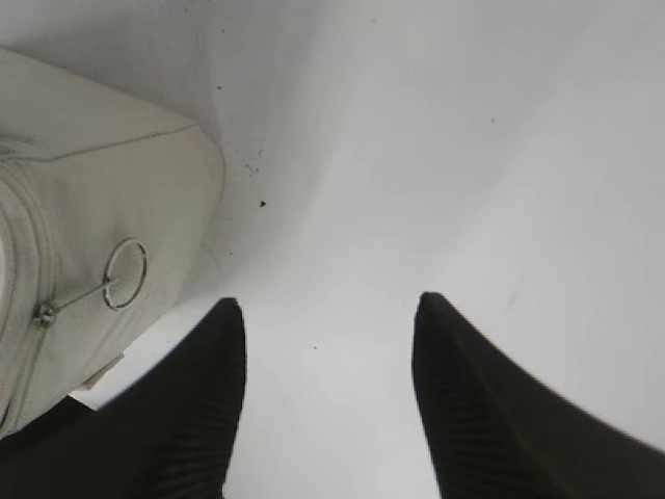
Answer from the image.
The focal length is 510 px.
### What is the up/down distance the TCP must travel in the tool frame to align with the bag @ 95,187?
up: 0.7 centimetres

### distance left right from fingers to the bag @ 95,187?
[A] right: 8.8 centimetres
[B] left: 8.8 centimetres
B

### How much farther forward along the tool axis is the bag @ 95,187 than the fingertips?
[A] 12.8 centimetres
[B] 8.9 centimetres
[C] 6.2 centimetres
B

